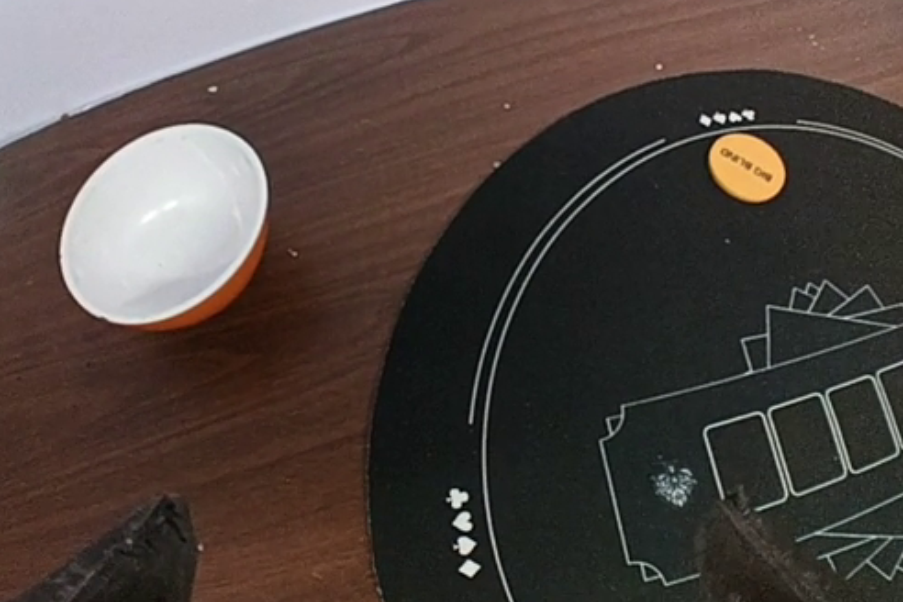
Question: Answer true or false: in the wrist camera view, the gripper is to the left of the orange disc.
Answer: true

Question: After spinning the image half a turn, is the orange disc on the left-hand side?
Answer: yes

